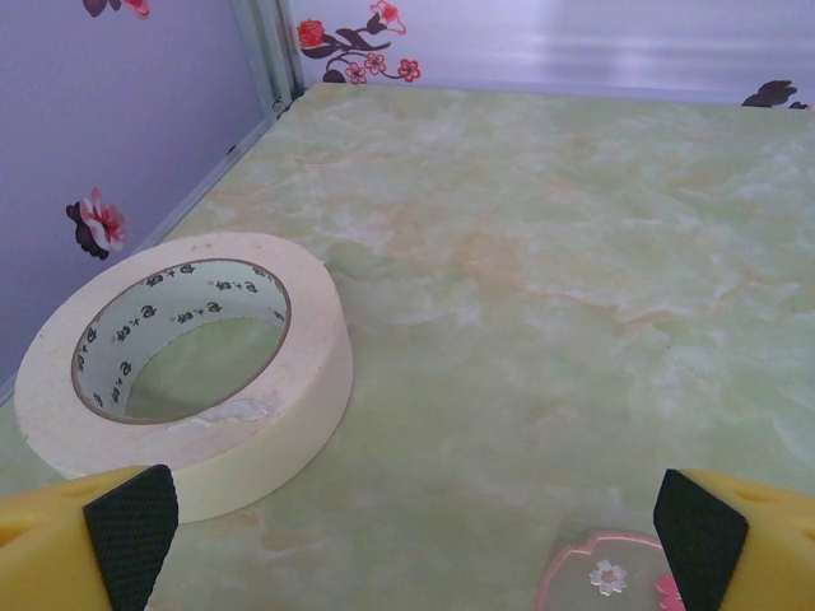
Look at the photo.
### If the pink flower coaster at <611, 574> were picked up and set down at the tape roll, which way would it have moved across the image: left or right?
left

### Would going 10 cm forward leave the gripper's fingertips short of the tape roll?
no

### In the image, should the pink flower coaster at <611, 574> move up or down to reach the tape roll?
up

